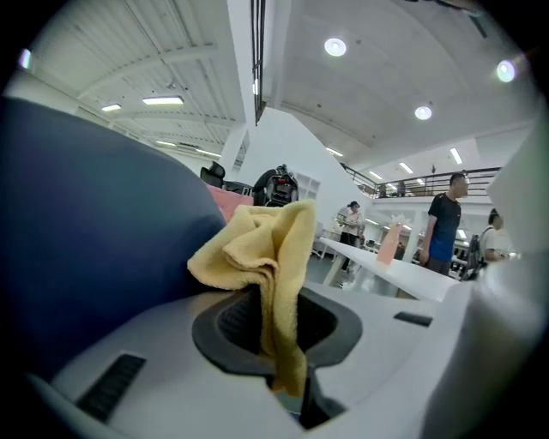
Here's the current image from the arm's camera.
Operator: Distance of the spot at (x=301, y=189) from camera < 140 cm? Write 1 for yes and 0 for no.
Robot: 0
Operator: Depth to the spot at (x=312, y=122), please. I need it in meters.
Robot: approximately 6.116 m
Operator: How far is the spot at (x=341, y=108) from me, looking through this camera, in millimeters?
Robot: approximately 4493 mm
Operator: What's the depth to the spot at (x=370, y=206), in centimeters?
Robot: approximately 561.1 cm
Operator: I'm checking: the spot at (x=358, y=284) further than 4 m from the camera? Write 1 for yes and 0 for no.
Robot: 0
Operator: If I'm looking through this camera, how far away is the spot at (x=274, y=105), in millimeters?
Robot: approximately 4642 mm
